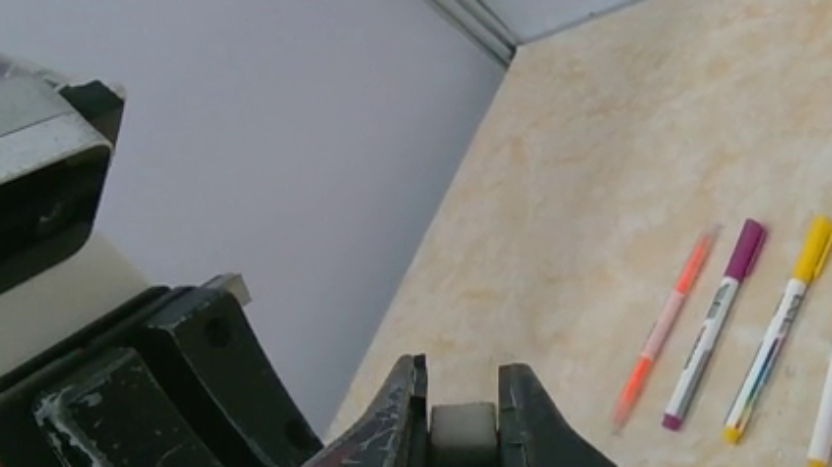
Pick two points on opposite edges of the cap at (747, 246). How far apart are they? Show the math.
Real size ≈ 3.8 cm
Opposite edges: (735, 277), (757, 223)
Size in pixels = sqrt((757 - 735)^2 + (277 - 223)^2) = 58 px
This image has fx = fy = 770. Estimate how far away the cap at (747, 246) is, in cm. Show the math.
Depth = focal length * real size / size in pixels = 770 * 3.8 / 58 = 50.4 cm
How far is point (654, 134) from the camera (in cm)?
61.9
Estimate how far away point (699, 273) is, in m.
0.50
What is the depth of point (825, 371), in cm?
40.1
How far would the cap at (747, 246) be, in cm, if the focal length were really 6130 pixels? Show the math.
Depth = focal length * real size / size in pixels = 6130 * 3.8 / 58 = 401.6 cm
